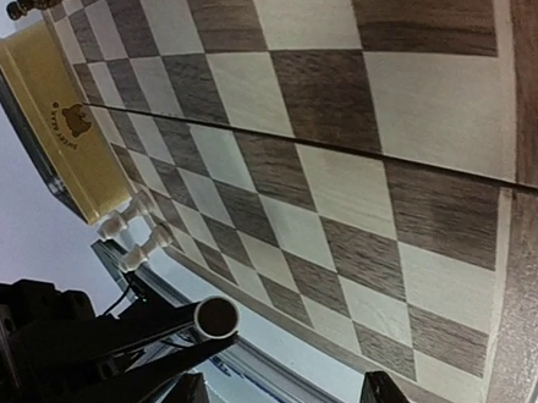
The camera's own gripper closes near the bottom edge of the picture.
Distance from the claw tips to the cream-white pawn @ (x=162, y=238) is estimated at 21.2 cm.
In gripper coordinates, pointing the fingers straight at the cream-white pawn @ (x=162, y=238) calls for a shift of 8.5 cm to the left and 7.7 cm down.
